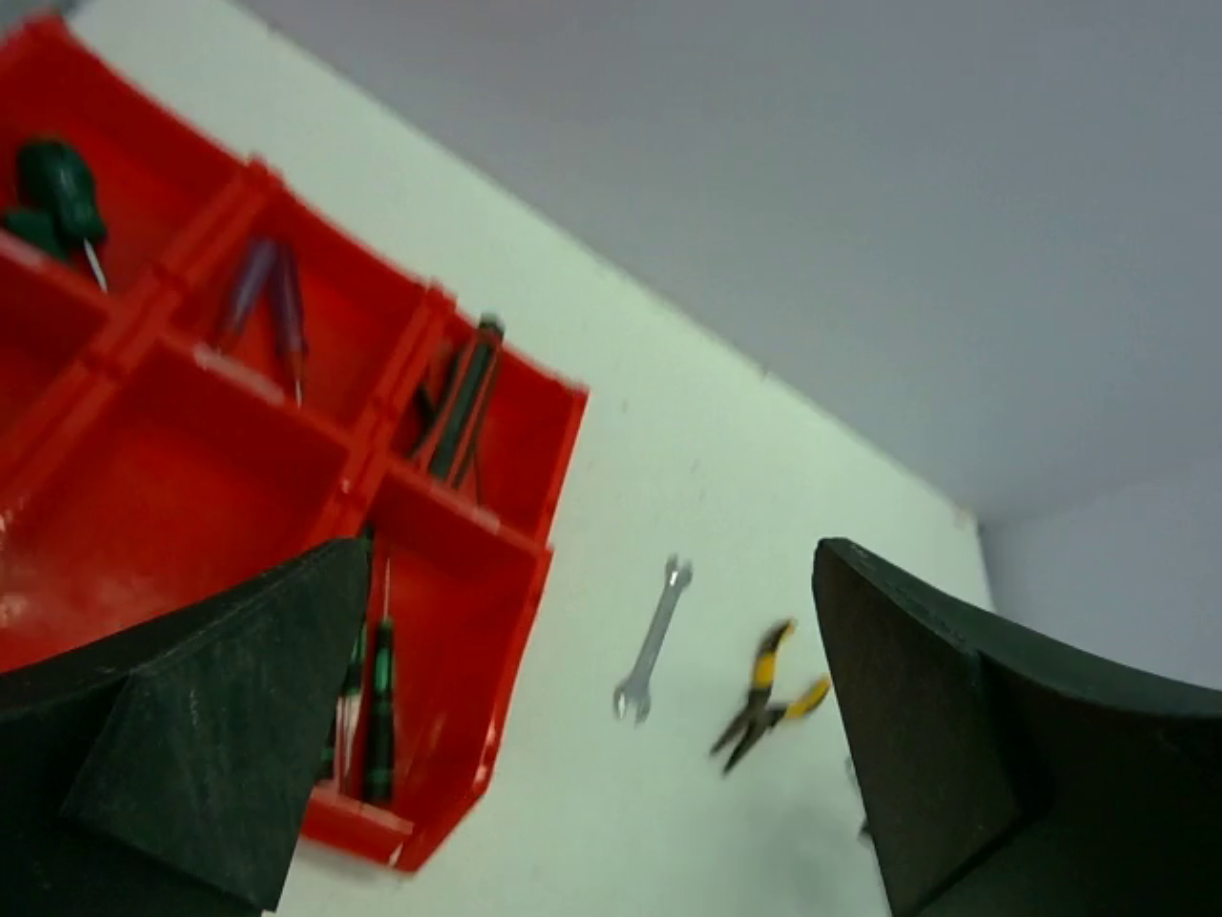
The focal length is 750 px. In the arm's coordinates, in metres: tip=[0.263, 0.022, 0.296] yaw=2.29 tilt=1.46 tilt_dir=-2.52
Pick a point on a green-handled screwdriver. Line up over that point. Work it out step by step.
Green-handled screwdriver: at (54, 190)
Where the gripper would land: (202, 763)
Error right in the picture ≈ -0.151 m
Error up in the picture ≈ 0.268 m
Picture right, in the arm's axes = (cos(yaw), sin(yaw)) = (cos(2.29), sin(2.29)) = (-0.659, 0.752)
Picture up, in the arm's axes = (-sin(yaw), cos(yaw)) = (-0.752, -0.659)
Move = error right × picture right + error up × picture up = -0.151 × (-0.659, 0.752) + 0.268 × (-0.752, -0.659) = (-0.102, -0.290) m
Goal = tip + move = (0.263, 0.022) + (-0.102, -0.290) = (0.161, -0.268) m
Distance to move = √((-0.102)² + (-0.290)²) = 0.307 m
Already lined up (within 0.02 m)? 0.307 ≥ 0.02, so no
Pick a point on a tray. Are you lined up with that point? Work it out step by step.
Tray: at (541, 459)
Where the gripper would land: (202, 763)
Error right in the picture ≈ 0.147 m
Error up in the picture ≈ 0.201 m
Picture right, in the arm's axes = (cos(yaw), sin(yaw)) = (cos(2.29), sin(2.29)) = (-0.659, 0.752)
Picture up, in the arm's axes = (-sin(yaw), cos(yaw)) = (-0.752, -0.659)
Move = error right × picture right + error up × picture up = 0.147 × (-0.659, 0.752) + 0.201 × (-0.752, -0.659) = (-0.248, -0.022) m
Goal = tip + move = (0.263, 0.022) + (-0.248, -0.022) = (0.015, 0.000) m
Distance to move = √((-0.248)² + (-0.022)²) = 0.249 m
Lined up (within 0.02 m)? 0.249 ≥ 0.02, so no
